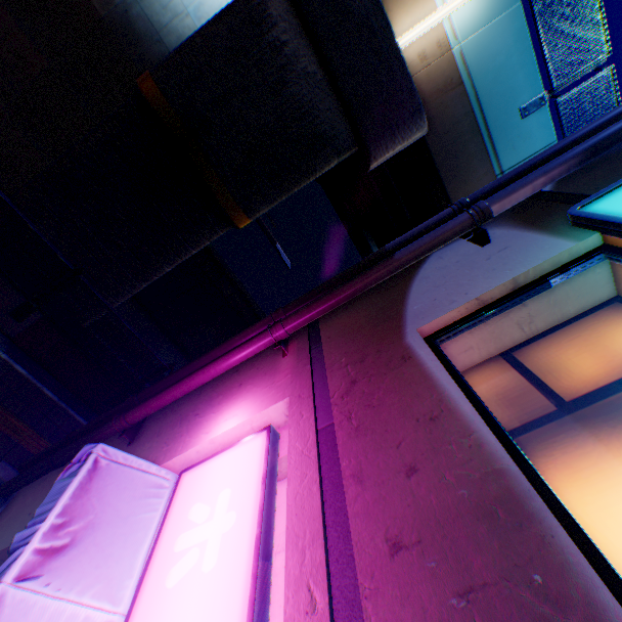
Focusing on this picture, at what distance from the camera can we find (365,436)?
228cm

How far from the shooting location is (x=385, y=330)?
10.6ft

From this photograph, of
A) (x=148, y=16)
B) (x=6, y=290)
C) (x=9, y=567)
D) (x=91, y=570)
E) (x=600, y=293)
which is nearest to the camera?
(x=9, y=567)

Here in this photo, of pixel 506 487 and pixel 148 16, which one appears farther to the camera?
pixel 148 16

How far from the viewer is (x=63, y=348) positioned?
21.7 ft

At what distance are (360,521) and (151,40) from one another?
18.2 m

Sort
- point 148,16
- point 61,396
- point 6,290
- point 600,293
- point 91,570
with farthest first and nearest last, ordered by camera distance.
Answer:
point 148,16 → point 61,396 → point 6,290 → point 600,293 → point 91,570

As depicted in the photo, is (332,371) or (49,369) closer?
(332,371)

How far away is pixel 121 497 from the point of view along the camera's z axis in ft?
10.4

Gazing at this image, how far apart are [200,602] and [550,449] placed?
247 cm

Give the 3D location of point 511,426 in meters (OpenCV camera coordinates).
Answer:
(1.49, 0.86, 2.45)

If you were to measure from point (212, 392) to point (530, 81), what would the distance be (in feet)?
29.0

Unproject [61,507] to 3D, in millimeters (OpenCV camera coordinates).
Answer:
(-2123, 1683, 2738)

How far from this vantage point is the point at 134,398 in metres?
4.68

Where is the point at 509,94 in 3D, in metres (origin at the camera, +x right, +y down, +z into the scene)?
(4.26, -4.63, 7.14)

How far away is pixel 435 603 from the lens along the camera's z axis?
1.36 meters

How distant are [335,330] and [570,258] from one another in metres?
2.25

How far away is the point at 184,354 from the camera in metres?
21.7

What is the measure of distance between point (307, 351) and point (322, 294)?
0.80m

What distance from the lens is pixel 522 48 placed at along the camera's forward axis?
6829 mm

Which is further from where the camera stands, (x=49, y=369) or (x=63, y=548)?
(x=49, y=369)

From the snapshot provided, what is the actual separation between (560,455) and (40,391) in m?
8.30

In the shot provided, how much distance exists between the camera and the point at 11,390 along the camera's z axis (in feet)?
19.8
